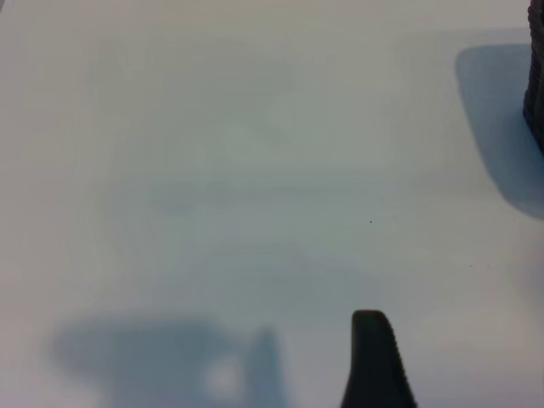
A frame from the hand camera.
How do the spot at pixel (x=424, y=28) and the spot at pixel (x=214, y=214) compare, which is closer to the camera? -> Closer: the spot at pixel (x=214, y=214)
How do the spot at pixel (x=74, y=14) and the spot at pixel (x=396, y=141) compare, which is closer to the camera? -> Closer: the spot at pixel (x=396, y=141)
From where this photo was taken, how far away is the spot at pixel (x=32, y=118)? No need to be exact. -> Around 296 mm.
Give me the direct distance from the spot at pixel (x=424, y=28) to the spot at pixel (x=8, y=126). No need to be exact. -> Somewhere around 307 mm.
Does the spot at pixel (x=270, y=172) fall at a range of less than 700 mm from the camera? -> Yes
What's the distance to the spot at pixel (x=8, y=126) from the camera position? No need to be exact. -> Close to 292 mm.
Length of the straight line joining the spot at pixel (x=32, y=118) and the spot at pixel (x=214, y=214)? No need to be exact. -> My estimate is 145 mm.
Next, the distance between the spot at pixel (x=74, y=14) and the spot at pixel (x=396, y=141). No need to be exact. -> It comes to 263 mm.
